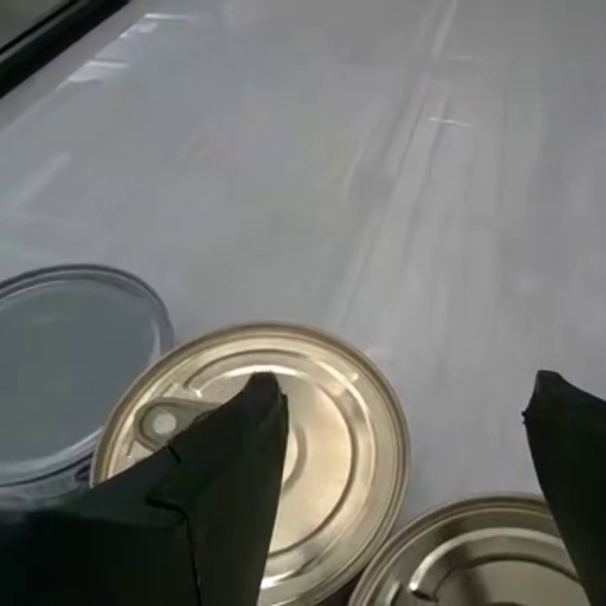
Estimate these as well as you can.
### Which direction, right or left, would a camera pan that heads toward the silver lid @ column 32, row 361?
left

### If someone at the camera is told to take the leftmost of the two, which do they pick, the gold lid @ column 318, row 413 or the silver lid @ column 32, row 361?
the silver lid

